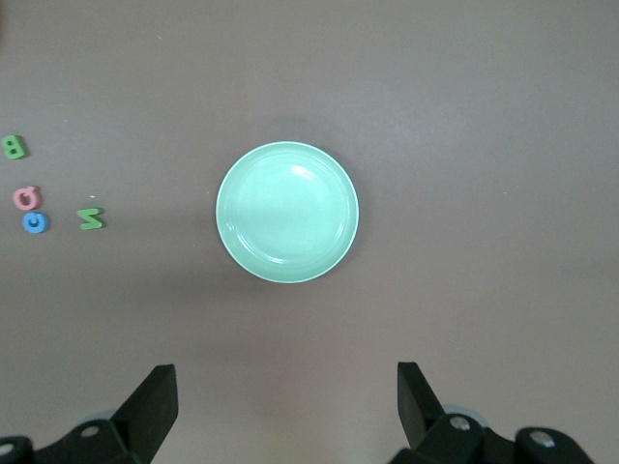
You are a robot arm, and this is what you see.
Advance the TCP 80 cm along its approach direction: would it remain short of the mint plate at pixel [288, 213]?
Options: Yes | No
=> No
